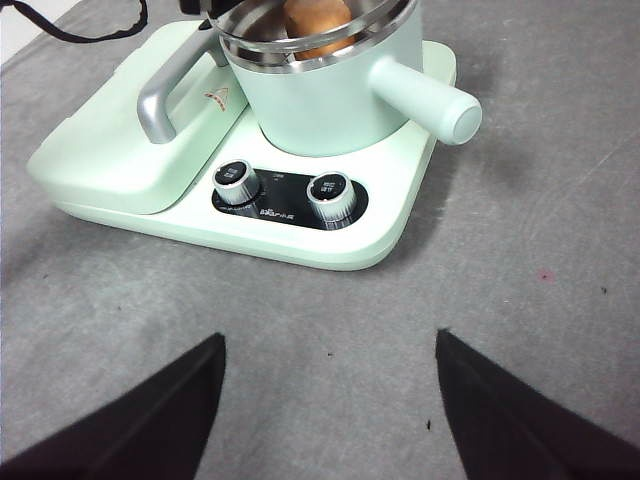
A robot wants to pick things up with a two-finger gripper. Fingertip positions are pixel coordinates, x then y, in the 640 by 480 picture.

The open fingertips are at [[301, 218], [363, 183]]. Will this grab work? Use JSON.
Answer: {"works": true}

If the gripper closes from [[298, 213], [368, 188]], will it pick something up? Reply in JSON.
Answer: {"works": true}

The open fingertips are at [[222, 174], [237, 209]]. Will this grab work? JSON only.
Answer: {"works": true}

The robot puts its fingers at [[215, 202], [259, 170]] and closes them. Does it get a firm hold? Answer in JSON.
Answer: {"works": true}

